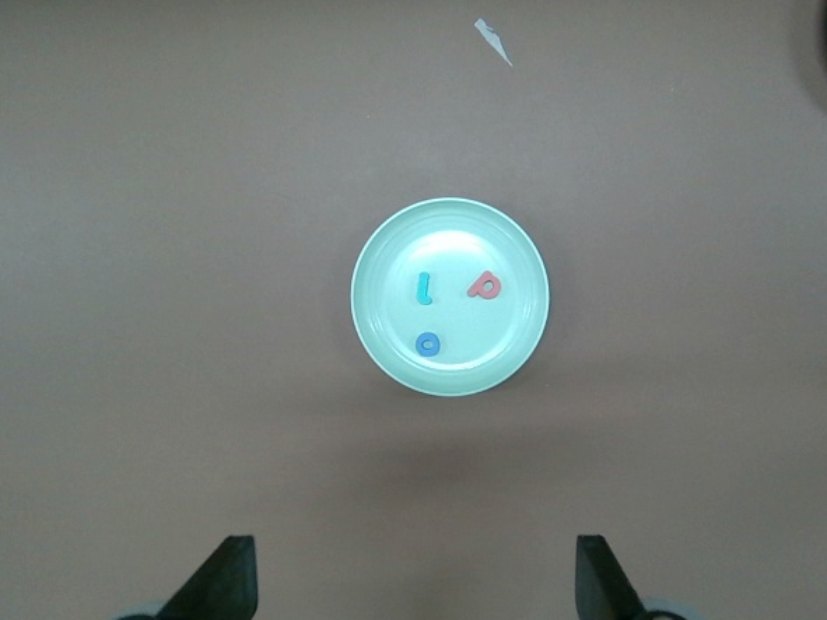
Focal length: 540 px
What do the fingertips have to move, sideways, up/down and forward/back, to reach the green plate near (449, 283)?
0.7 centimetres to the right; 8.7 centimetres up; 40.3 centimetres forward

